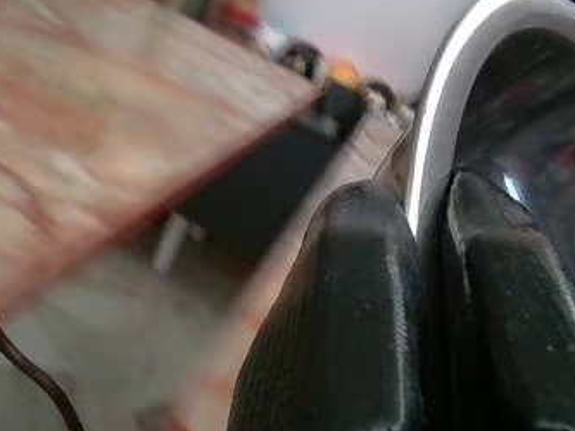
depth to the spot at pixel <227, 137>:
0.738 meters
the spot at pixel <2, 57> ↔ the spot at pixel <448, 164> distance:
0.644 meters
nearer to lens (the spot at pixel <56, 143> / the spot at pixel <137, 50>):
the spot at pixel <56, 143>
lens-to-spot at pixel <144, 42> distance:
0.922 meters
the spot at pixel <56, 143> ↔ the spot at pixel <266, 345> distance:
0.518 meters
